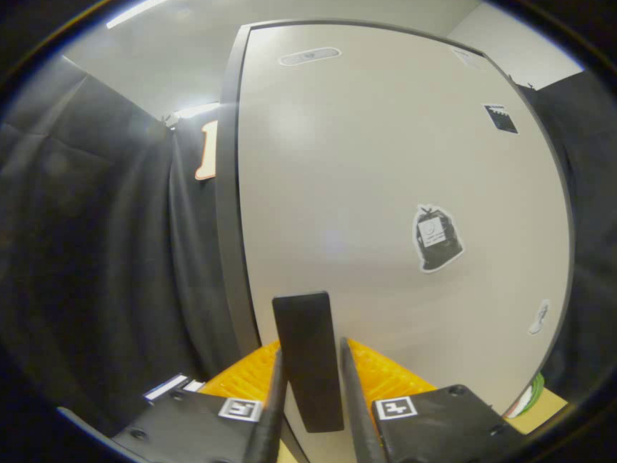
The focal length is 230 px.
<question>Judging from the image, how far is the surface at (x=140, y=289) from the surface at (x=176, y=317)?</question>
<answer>0.200 m.</answer>
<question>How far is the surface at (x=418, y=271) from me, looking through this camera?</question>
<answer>0.146 m.</answer>
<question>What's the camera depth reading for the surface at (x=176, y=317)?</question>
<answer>0.731 m.</answer>
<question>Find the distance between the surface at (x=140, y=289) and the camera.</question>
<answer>0.622 m.</answer>
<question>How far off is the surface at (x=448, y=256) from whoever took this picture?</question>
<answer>0.148 m.</answer>
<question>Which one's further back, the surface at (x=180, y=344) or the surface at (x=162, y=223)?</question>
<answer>The surface at (x=162, y=223).</answer>
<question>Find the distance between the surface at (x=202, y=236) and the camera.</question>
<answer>0.837 m.</answer>
